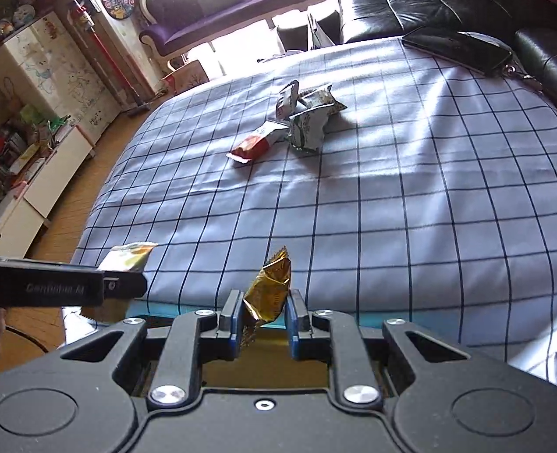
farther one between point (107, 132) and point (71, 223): Point (107, 132)
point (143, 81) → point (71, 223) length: 141 centimeters
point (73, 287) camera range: 13 centimeters
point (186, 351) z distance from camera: 7 centimeters
